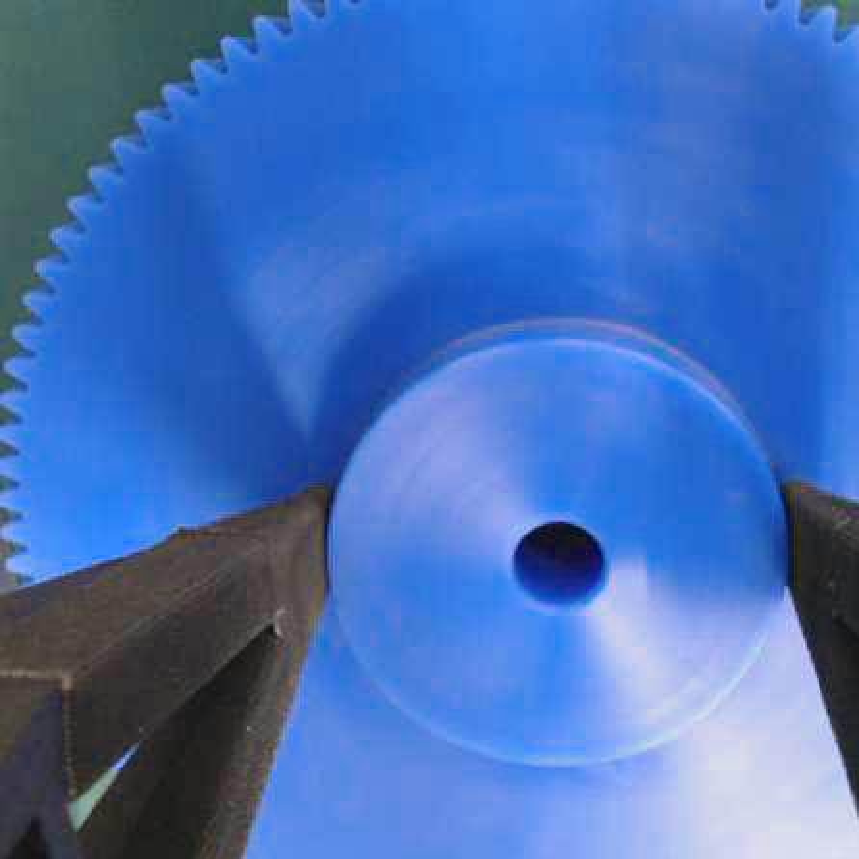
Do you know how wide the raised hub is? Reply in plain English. About 6.0cm across.
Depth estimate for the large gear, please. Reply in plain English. Roughly 15.9cm from the viewpoint.
